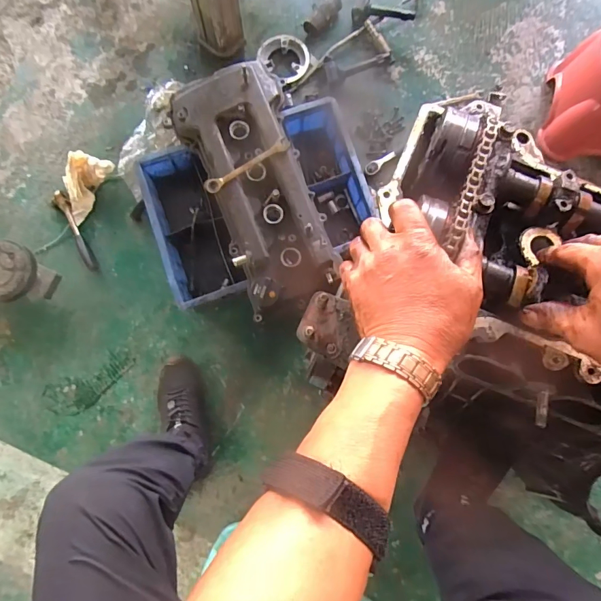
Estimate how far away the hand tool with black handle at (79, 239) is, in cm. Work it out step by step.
Edge pixels: (55, 191), (97, 271)
Physical span ~ 19.9 cm
Span in the image = sqrt((97 - 55)**2 + (271 - 191)**2) = 90 px
Focal length ~ 400 px
Depth = focal length * physical span / span in the image = 400 * 19.9 / 90 = 88.4 cm
